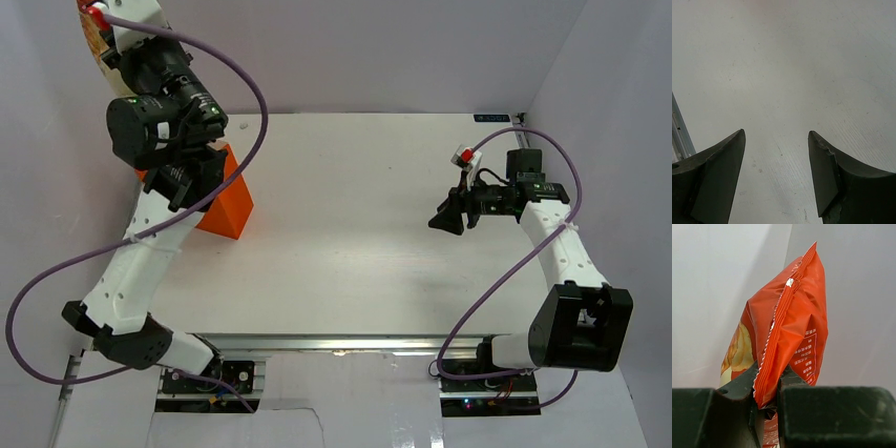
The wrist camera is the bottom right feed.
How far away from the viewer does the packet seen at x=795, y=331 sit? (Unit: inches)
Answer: 4.4 in
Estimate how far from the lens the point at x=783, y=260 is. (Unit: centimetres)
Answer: 64.6 cm
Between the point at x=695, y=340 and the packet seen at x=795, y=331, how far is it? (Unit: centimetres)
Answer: 45.7 cm
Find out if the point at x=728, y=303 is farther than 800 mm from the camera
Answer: no
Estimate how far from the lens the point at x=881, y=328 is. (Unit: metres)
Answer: 0.539 m
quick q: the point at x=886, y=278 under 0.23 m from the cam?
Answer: no
